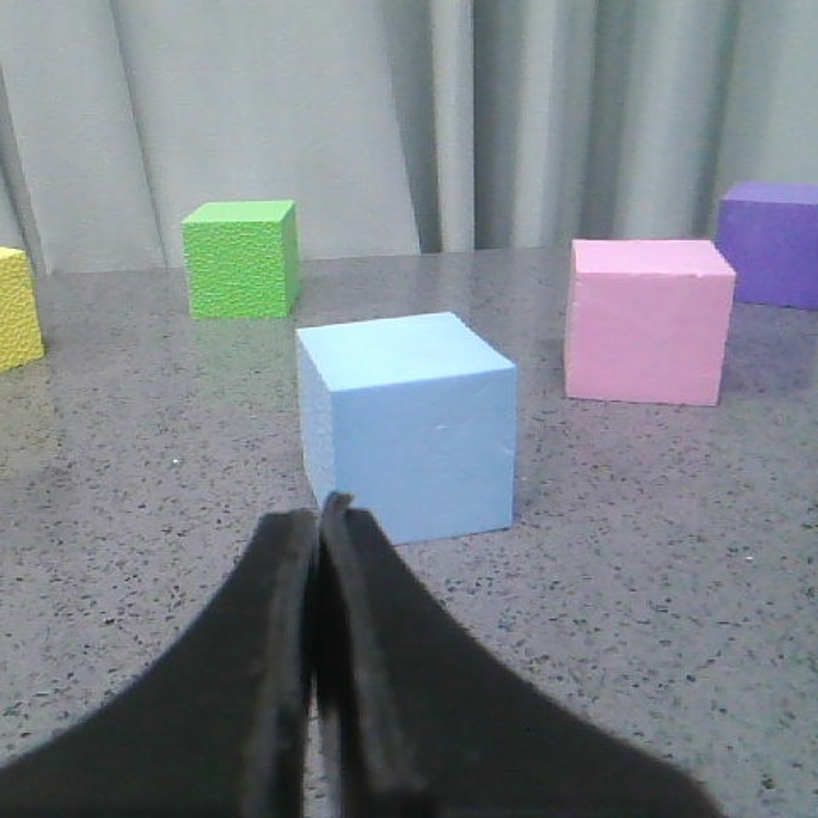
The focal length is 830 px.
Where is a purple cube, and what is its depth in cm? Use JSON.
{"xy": [777, 234], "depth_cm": 47.4}
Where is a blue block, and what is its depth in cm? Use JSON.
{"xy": [409, 401], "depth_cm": 26.2}
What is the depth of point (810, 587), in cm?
25.2
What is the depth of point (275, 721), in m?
0.068
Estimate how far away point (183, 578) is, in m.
0.270
